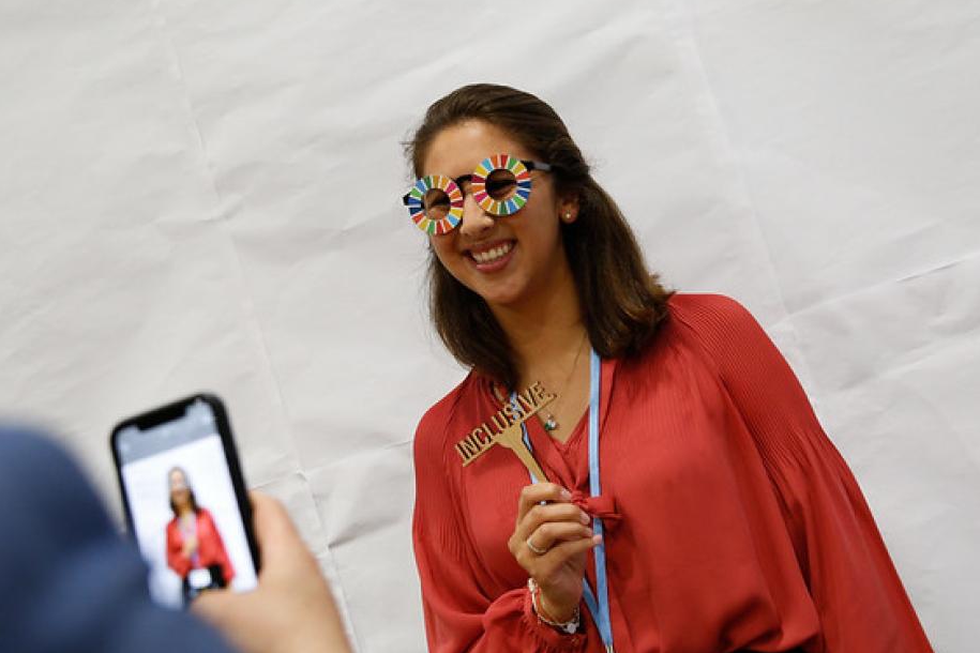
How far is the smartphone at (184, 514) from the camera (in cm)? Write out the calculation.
Edges: (163, 404), (209, 589)
Real size across the view ~ 13.2 cm
Apparent size = sqrt((209 - 163)**2 + (589 - 404)**2) = 191 px
Focal length ~ 1350 px
Distance from the camera = focal length * real size / apparent size = 1350 * 13.2 / 191 = 93.3 cm
